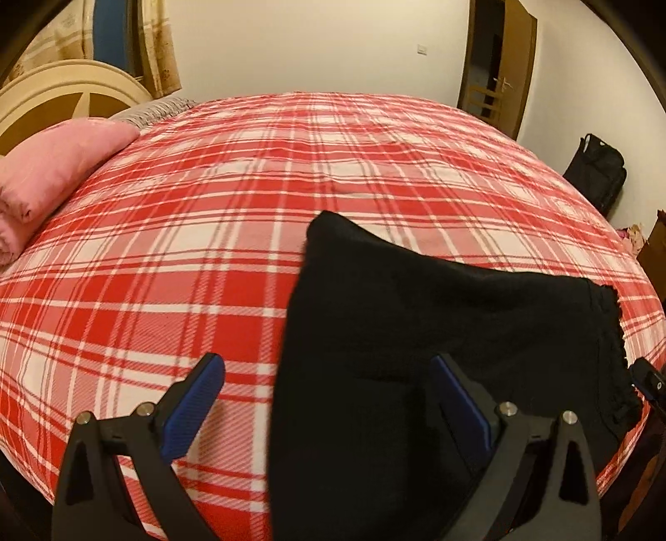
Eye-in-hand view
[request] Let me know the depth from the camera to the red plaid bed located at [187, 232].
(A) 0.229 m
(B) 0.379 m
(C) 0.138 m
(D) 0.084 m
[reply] (A)
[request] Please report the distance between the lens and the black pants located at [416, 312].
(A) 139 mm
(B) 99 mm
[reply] (A)
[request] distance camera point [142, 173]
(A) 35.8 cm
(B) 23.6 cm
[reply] (A)
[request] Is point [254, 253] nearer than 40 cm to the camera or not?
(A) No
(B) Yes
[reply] (B)
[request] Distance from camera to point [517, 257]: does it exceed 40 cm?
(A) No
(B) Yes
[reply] (A)
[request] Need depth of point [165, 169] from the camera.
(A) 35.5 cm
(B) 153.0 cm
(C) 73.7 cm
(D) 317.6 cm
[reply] (A)
